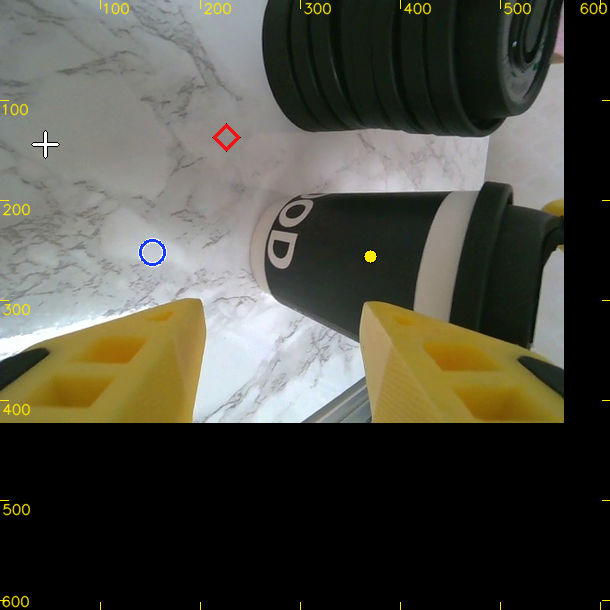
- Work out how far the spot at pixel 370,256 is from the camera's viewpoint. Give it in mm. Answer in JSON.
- {"value_mm": 133}
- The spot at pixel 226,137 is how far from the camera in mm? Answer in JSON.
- {"value_mm": 168}
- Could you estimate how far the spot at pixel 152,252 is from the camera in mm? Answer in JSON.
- {"value_mm": 145}
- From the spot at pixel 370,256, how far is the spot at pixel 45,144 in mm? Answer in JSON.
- {"value_mm": 120}
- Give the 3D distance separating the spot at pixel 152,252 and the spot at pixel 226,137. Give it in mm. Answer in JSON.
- {"value_mm": 65}
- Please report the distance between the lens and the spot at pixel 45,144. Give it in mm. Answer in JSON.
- {"value_mm": 112}
